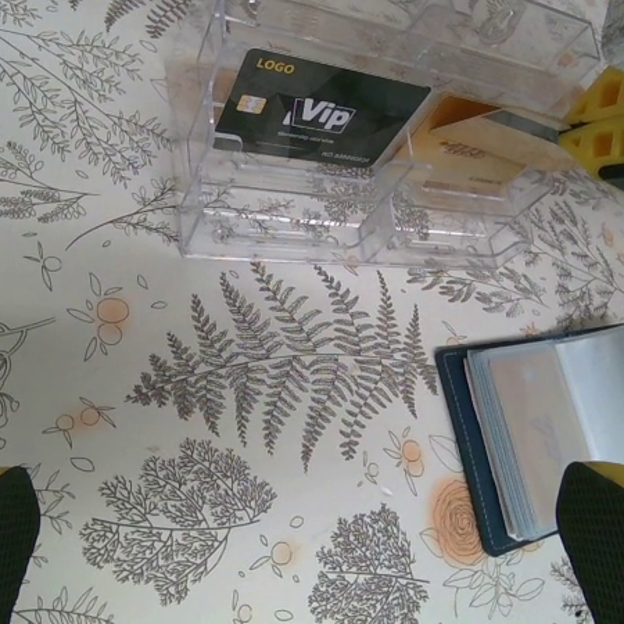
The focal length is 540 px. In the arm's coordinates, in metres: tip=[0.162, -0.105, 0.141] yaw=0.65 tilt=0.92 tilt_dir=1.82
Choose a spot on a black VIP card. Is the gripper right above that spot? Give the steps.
Black VIP card: pixel (291, 107)
Going straight down, the gripper lands at: (138, 497)
Gap right in the picture ≈ 0.037 m
Gap up in the picture ≈ 0.150 m
Picture right, in the arm's axes = (cos(yaw), sin(yaw)) = (cos(0.65), sin(0.65)) = (0.796, 0.605)
Picture up, in the arm's axes = (-sin(yaw), cos(yaw)) = (-0.605, 0.796)
Move = gap right · picture right + gap up · picture up = 0.037 · (0.796, 0.605) + 0.150 · (-0.605, 0.796) = (-0.061, 0.142) m
Target = tip + move = (0.162, -0.105) + (-0.061, 0.142) = (0.101, 0.037) m
Length of the move = √((-0.061)² + 0.142²) = 0.155 m
Lined up (within 0.02 m)? 0.155 ≥ 0.02, so no
